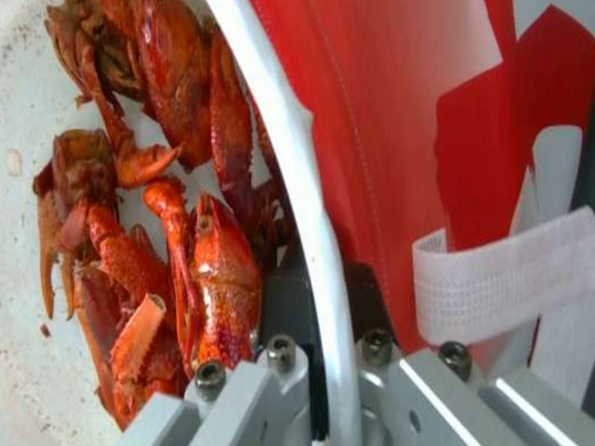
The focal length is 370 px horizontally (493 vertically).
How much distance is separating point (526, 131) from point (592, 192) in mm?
118

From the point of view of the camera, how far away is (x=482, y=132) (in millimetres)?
198

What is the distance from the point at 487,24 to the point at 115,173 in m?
0.194

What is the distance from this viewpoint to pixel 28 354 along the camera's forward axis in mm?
182

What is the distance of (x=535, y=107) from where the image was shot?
0.226m

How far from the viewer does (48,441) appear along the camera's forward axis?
0.184 metres

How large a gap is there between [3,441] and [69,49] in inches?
5.78

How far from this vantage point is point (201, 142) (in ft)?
0.459

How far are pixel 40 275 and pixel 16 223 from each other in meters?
0.022

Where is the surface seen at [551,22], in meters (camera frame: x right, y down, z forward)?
(0.153, -0.091, 0.229)

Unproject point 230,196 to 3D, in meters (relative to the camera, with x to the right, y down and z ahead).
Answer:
(-0.026, -0.008, 0.141)

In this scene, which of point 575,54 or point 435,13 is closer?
point 435,13

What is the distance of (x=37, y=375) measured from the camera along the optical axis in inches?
7.25

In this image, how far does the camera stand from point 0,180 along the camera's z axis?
170 millimetres

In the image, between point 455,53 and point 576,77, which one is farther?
point 576,77

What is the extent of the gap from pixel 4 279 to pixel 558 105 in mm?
324

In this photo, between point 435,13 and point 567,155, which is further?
point 567,155

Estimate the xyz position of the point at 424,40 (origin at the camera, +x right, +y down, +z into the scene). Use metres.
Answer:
(0.061, -0.066, 0.180)

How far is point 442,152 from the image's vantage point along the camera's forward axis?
184 mm

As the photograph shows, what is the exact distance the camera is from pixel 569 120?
245mm
